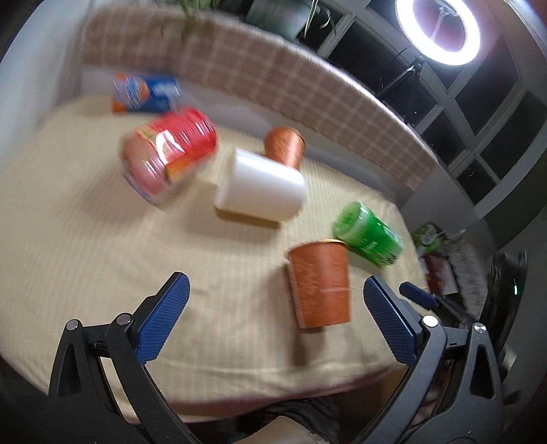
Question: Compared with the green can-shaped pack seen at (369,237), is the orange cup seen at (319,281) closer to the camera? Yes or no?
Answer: yes

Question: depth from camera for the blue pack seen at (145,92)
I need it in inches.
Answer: roughly 9.9 inches

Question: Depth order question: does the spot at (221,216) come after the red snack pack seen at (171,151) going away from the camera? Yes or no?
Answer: yes

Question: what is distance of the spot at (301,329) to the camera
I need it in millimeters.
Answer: roughly 204 millimeters

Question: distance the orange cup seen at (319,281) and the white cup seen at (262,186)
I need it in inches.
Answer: roughly 4.4 inches

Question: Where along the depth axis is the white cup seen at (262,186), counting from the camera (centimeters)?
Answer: roughly 21.9 centimeters

